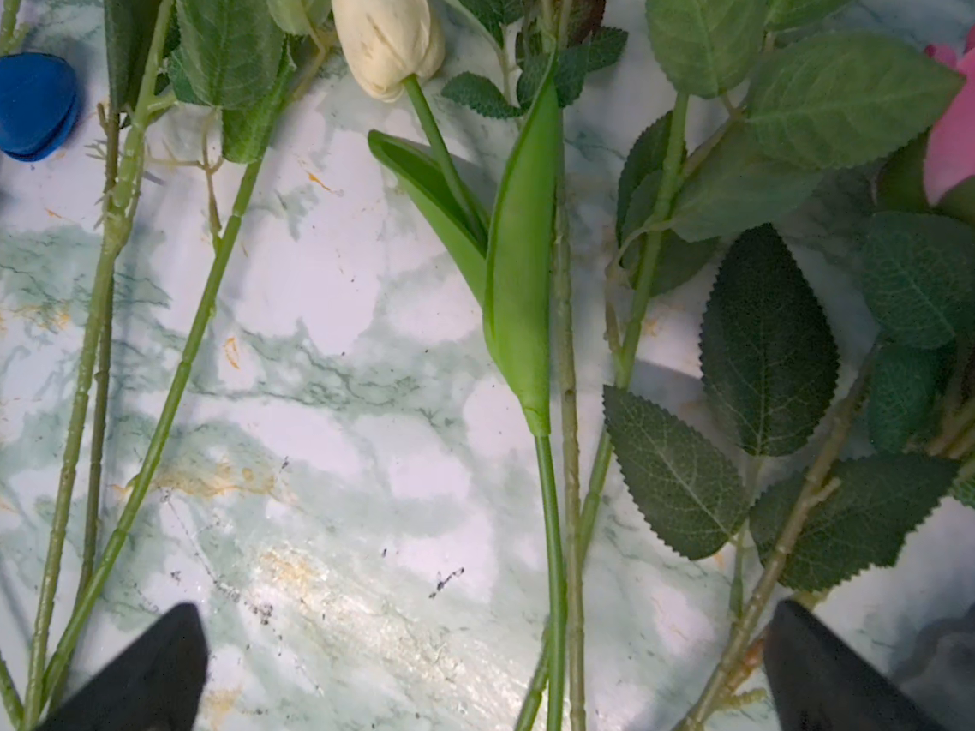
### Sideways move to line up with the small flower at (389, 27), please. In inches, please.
It comes to 1 in left.

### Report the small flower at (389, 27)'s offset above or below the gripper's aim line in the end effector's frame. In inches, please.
Go 3 in up.

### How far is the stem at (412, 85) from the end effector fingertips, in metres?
Close to 0.16 m.

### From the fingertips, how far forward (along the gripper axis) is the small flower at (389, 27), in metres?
Roughly 0.15 m ahead of the tips.

